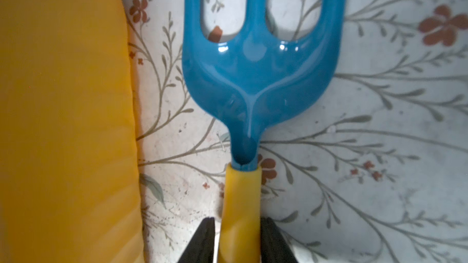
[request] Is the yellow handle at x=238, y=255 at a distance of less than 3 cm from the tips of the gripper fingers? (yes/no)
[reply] Yes.
